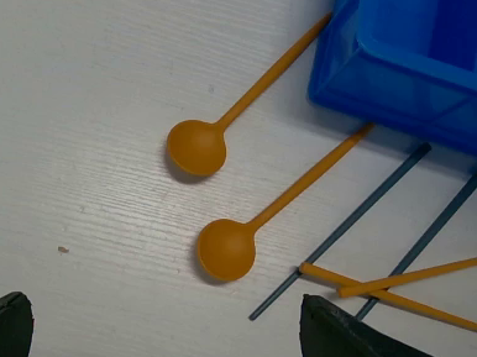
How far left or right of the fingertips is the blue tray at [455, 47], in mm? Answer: My estimate is 199 mm right.
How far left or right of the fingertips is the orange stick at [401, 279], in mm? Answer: My estimate is 162 mm right.
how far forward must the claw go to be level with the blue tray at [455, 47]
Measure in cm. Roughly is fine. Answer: 25 cm from the fingertips.
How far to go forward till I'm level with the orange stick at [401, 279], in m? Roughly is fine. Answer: 0.12 m in the pointing direction.
